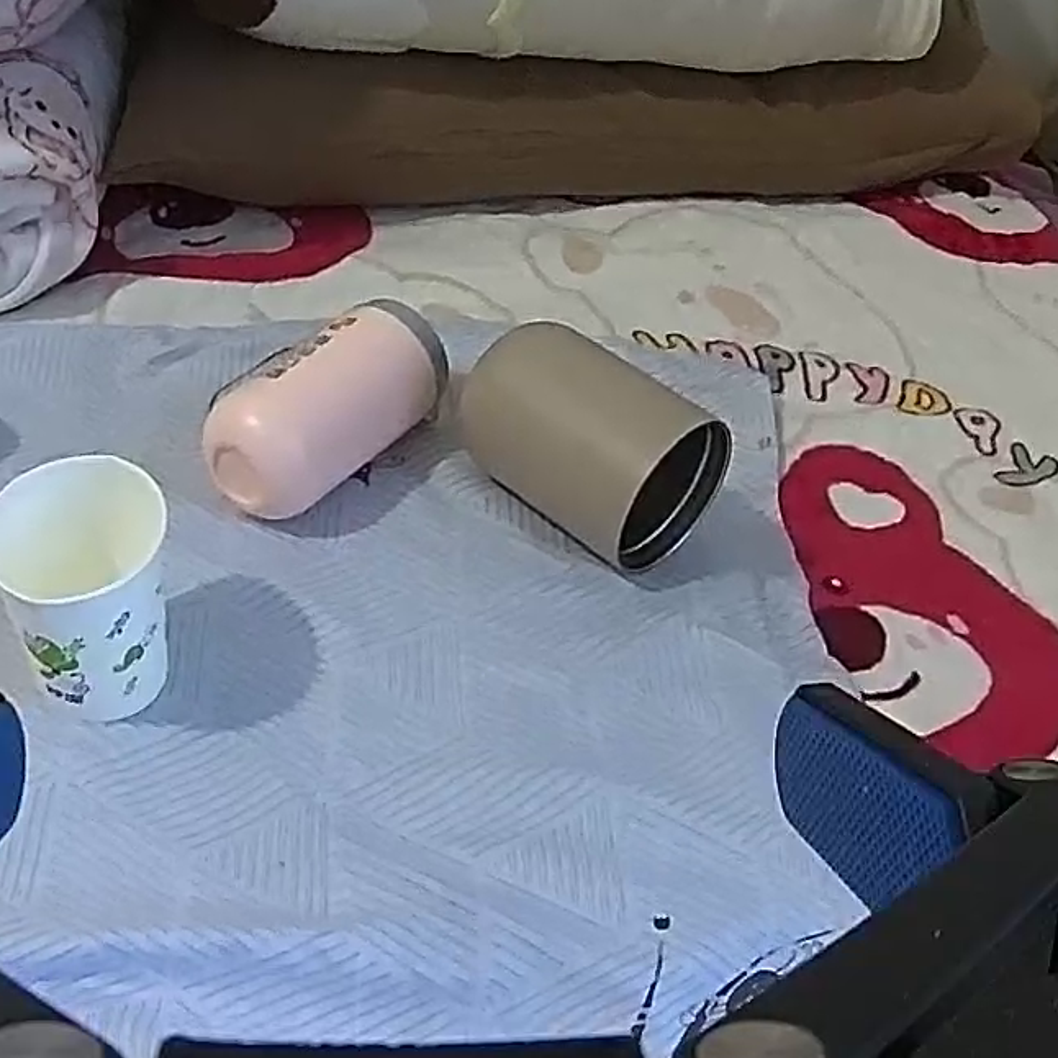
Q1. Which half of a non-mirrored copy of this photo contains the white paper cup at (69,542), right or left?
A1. left

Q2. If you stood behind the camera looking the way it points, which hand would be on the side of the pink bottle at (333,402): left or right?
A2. left

